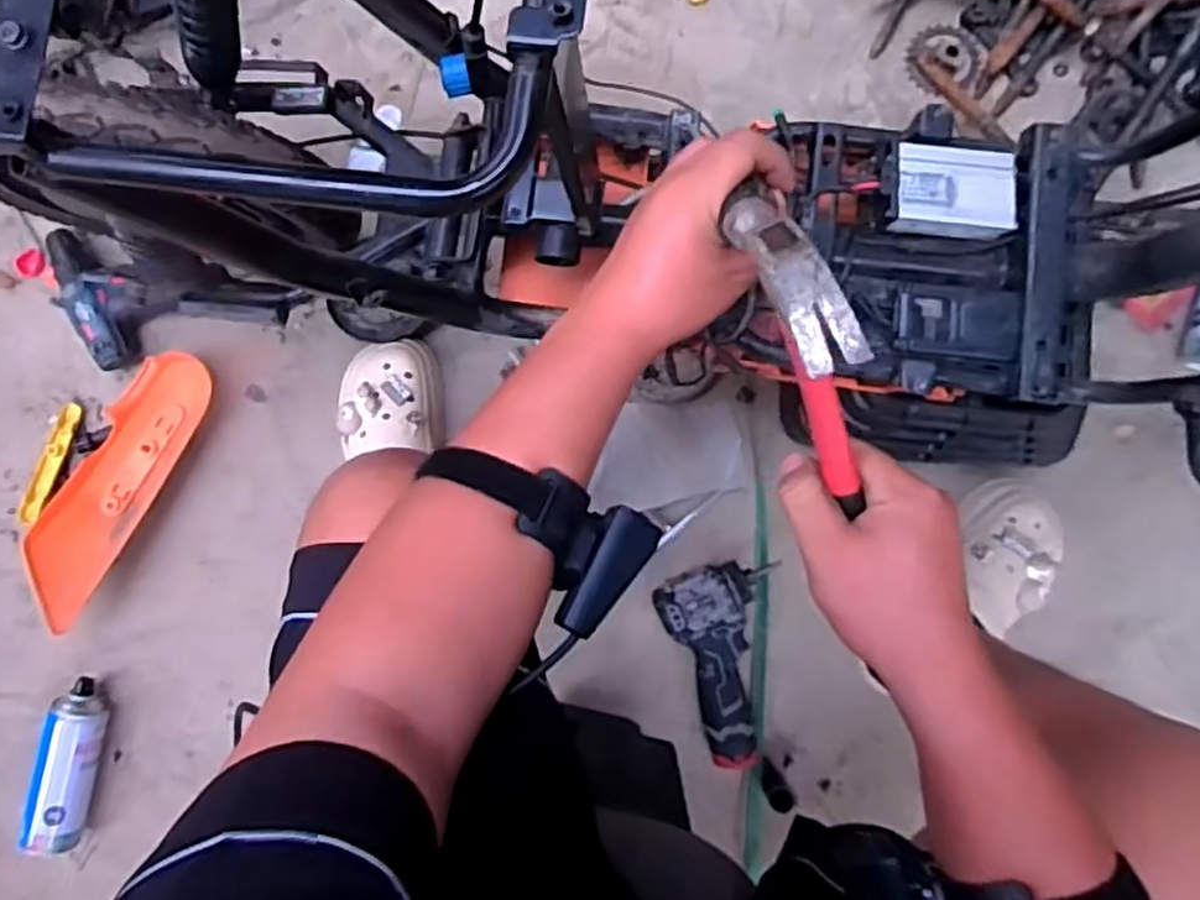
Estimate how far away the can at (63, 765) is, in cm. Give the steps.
Endpoints: (86, 674), (44, 856)
Actual size ≈ 20.9 cm
Size in pixels = √((86 - 44)² + (856 - 674)²) = 187 px
Focal length ≈ 830 px
Depth = focal length × actual size / size in pixels = 830 × 20.9 / 187 = 92.8 cm
